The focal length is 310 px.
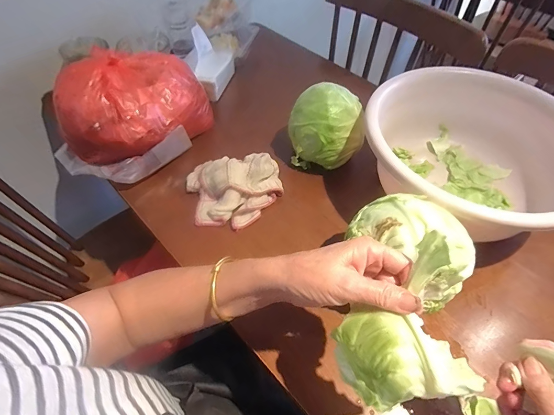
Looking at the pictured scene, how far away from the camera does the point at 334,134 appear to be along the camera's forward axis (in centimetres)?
49.1

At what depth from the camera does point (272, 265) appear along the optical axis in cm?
27.0

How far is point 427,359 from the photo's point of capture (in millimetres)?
216

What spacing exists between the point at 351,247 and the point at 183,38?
0.72 meters

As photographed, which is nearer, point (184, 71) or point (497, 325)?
point (497, 325)

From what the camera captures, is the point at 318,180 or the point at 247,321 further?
the point at 318,180

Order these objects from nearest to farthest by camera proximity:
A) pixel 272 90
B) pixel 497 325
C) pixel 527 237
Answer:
pixel 497 325, pixel 527 237, pixel 272 90

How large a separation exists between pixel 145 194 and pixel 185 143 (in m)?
0.11

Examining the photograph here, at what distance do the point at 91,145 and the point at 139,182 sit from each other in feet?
0.28

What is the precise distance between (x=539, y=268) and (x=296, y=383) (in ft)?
1.31

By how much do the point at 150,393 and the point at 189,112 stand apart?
1.457 feet

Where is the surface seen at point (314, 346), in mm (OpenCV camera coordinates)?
(48, 172, 374)

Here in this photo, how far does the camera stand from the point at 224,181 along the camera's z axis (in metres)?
0.49

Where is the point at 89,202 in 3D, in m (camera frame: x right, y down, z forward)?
(-0.542, -0.013, 0.955)

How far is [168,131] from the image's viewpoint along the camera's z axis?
0.54 meters

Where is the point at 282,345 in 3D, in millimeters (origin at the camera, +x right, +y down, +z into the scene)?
(8, 170, 374)

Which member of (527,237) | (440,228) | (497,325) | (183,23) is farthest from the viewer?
(183,23)

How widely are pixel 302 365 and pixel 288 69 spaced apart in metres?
0.76

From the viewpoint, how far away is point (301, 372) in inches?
14.01

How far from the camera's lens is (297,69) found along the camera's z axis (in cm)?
87.6

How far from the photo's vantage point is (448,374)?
0.699 ft

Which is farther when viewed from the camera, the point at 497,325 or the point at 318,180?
the point at 318,180

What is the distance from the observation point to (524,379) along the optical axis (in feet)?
0.76
